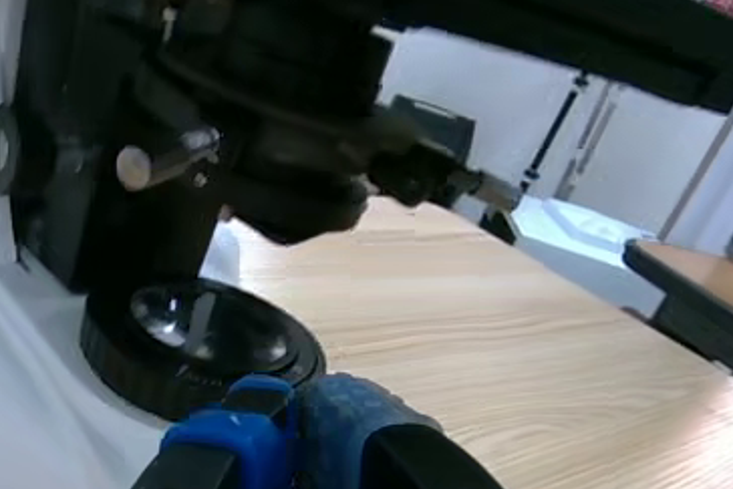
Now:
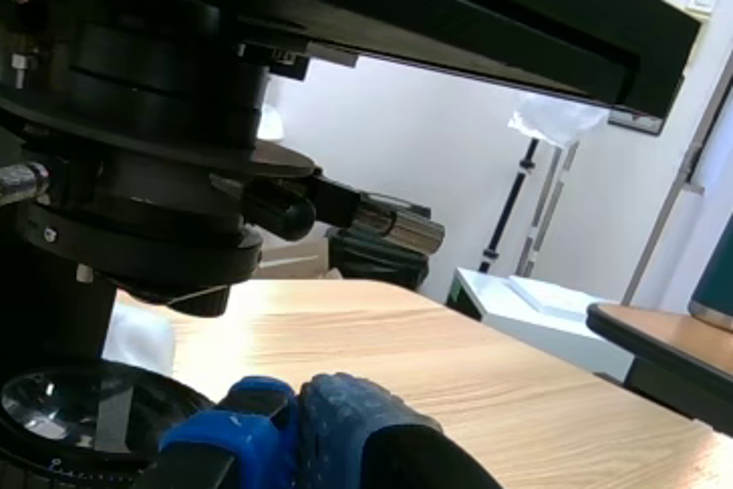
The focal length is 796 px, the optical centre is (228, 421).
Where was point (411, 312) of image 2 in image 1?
[451, 236]
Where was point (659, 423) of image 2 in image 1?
[679, 364]
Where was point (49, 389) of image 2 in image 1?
[172, 304]
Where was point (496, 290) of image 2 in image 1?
[533, 213]
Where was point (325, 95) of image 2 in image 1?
out of view
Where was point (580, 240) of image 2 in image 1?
[625, 166]
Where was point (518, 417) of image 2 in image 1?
[547, 348]
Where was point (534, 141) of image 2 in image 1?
hidden
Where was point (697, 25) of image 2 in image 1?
out of view
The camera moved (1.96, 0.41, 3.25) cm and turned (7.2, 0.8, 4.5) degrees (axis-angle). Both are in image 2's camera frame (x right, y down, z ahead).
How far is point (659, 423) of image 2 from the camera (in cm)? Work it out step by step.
Match in image 1: (679, 364)
Lens distortion: small
Without the rotation = (679, 364) rotated by (-7.2, -0.8, -4.5) degrees = (661, 430)
Disparity in y = 430 - 423 = 7 px, too small to triangulate
Depth by eye ≈ 55.0 cm
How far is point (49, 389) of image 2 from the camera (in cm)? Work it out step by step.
Match in image 1: (172, 304)
Lens distortion: small
Without the rotation = (172, 304) rotated by (-7.2, -0.8, -4.5) degrees = (156, 410)
Disparity in x = 156 - 49 = 107 px
Pixels from centre = 156 - 228 = -72 px
Depth = (focal length * move right - pixels from centre * move ahead) / disparity = (796 * 1.96 - (-72) * 3.25) / 107 = (1560.16 - (-234)) / 107 = 1794.16 / 107 = 16.8 cm
